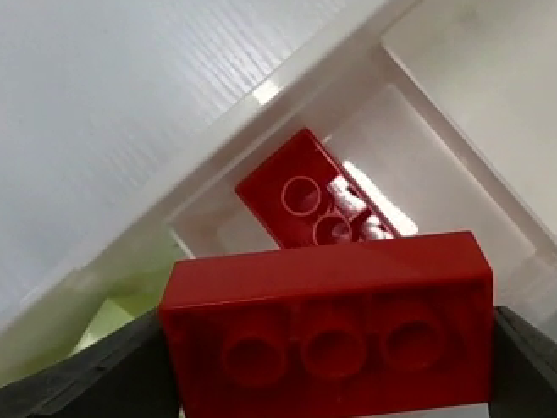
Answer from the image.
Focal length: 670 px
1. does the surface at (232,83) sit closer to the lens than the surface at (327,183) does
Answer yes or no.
No
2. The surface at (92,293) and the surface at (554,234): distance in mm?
Approximately 151 mm
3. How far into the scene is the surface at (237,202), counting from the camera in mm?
Approximately 233 mm
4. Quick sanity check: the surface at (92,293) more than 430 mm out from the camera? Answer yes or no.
No
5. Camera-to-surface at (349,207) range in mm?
Approximately 209 mm
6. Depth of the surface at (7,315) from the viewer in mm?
Approximately 201 mm
